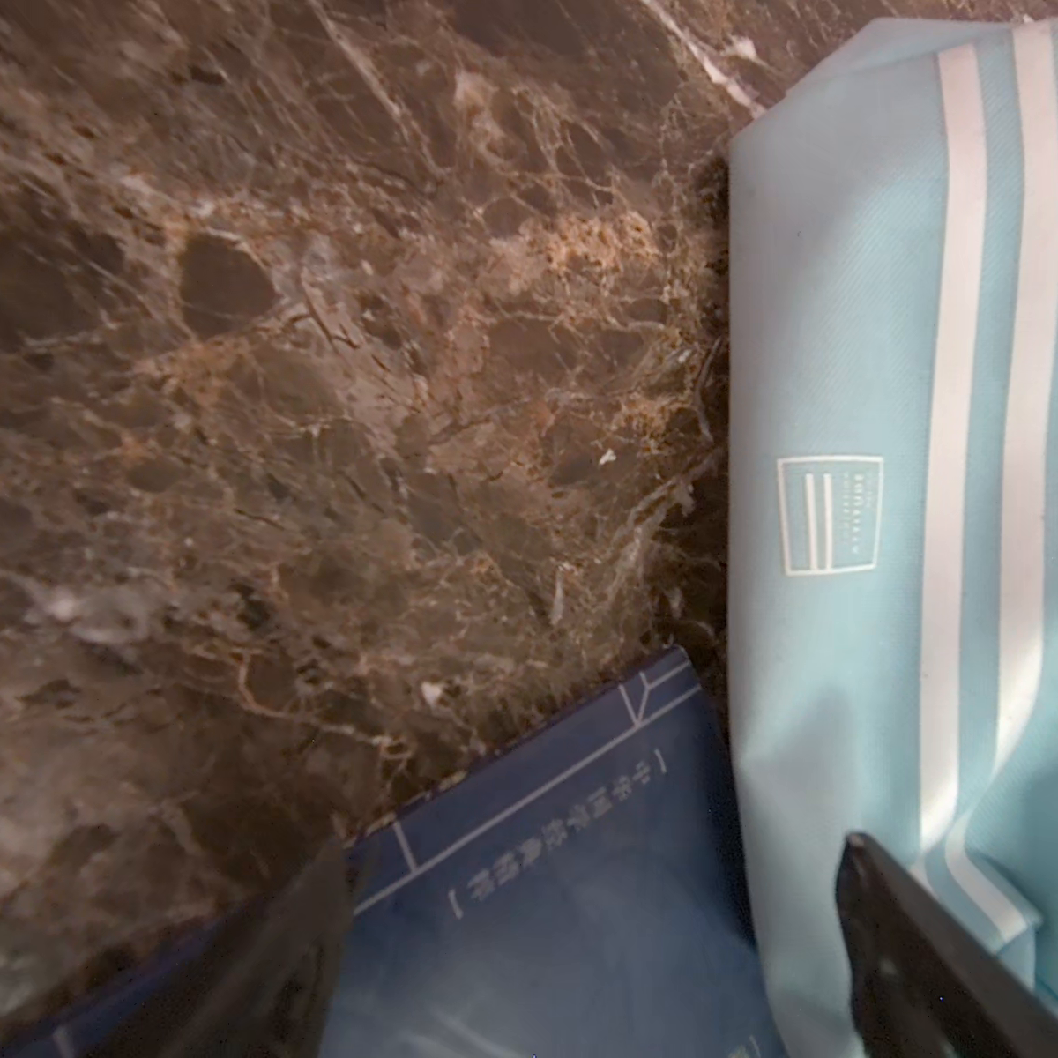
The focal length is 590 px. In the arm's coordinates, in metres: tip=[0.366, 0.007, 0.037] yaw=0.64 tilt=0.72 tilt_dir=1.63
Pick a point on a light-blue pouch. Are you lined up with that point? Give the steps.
Light-blue pouch: at (980, 478)
Spot straight below the gripper: (534, 826)
Error right in the picture ≈ 0.084 m
Error up in the picture ≈ 0.063 m
Picture right, in the arm's axes = (cos(yaw), sin(yaw)) = (cos(0.64), sin(0.64)) = (0.802, 0.597)
Picture up, in the arm's axes = (-sin(yaw), cos(yaw)) = (-0.597, 0.802)
Move = error right × picture right + error up × picture up = 0.084 × (0.802, 0.597) + 0.063 × (-0.597, 0.802) = (0.030, 0.101) m
Goal = tip + move = (0.366, 0.007) + (0.030, 0.101) = (0.396, 0.108) m
Length of the move = √(0.030² + 0.101²) = 0.105 m
Lined up (within 0.02 m)? 0.105 ≥ 0.02, so no
